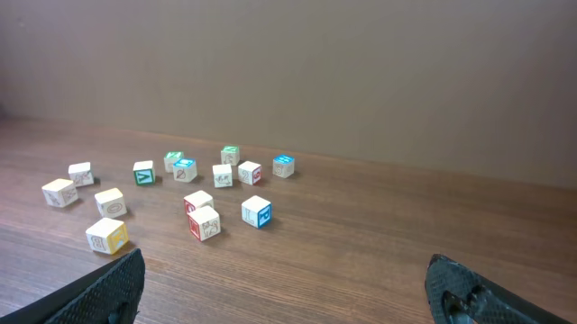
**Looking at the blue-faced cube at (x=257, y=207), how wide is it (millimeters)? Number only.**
40

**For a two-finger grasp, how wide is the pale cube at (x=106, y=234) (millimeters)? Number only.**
46

